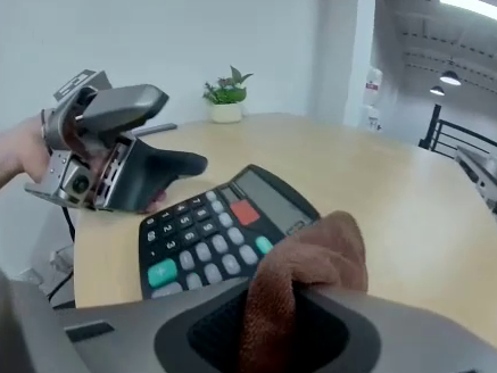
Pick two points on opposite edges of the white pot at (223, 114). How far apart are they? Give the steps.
Actual size ≈ 12.6 cm
Edge pixels: (210, 114), (241, 112)
Apparent size = √((241 − 210)² + (114 − 112)²) = 31 px
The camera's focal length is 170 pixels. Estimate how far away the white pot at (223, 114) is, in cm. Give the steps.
Distance from the camera = focal length × actual size / apparent size = 170 × 12.6 / 31 = 69.1 cm
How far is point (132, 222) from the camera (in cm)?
17.4
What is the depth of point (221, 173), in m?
0.288
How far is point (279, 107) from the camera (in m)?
1.065
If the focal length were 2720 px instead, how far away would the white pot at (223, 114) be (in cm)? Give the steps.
Distance from the camera = focal length × actual size / apparent size = 2720 × 12.6 / 31 = 1105.5 cm
